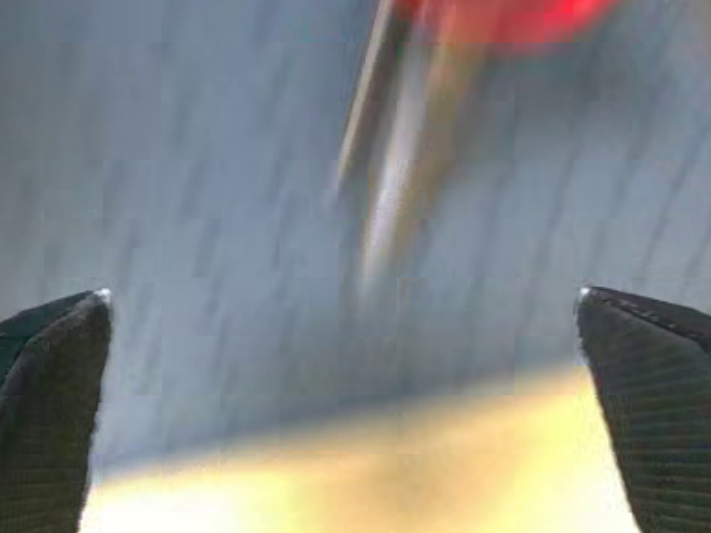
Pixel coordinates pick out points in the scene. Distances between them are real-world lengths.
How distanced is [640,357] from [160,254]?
18.9cm

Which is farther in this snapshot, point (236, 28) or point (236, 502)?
point (236, 502)

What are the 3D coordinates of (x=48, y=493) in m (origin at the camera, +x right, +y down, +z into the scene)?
(-0.033, 0.024, 0.074)

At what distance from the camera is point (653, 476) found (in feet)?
0.293

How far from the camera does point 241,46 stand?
203 mm

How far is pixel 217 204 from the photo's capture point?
241mm

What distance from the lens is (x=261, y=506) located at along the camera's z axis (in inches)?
11.01

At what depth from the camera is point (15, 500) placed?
0.217ft

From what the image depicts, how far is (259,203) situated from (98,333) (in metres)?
0.150

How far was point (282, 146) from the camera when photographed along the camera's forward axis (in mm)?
228

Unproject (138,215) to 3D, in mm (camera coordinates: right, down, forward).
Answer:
(-73, -17, 237)

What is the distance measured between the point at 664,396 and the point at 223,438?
0.237 metres

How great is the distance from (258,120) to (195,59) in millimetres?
27

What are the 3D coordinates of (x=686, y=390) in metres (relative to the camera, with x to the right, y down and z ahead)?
(0.036, 0.013, 0.083)

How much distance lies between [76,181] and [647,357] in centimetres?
18.4

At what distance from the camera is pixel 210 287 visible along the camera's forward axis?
0.267 metres

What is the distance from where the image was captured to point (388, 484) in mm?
289

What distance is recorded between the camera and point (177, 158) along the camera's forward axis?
0.226 m

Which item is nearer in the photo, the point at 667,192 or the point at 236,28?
the point at 236,28

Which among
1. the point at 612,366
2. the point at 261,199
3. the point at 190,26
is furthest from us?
the point at 261,199

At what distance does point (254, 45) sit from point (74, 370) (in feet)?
0.458

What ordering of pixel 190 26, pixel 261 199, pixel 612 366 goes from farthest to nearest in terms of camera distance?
pixel 261 199 > pixel 190 26 > pixel 612 366
